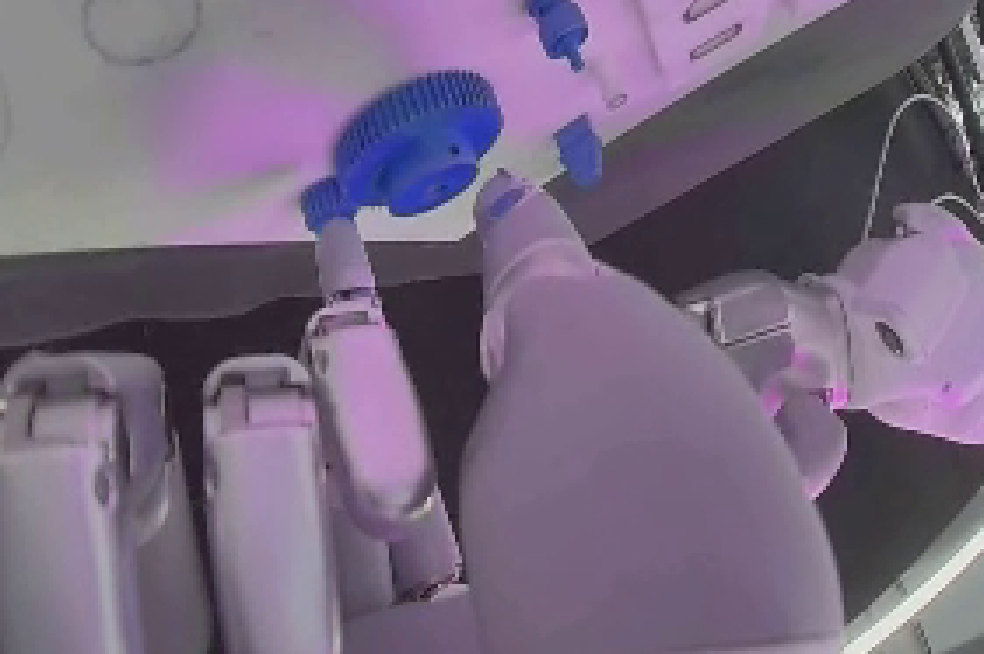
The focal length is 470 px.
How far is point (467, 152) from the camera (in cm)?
15.6
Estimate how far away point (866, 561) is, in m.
0.887
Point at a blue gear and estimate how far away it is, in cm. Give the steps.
Pixel: (418, 145)
Opposite edges: (341, 185), (497, 107)
Size in pixels = sqrt((497 - 341)^2 + (185 - 107)^2) = 174 px
Physical size: about 5.6 cm
Depth = focal length * physical size / size in pixels = 470 * 5.6 / 174 = 15.1 cm
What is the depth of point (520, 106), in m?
0.181
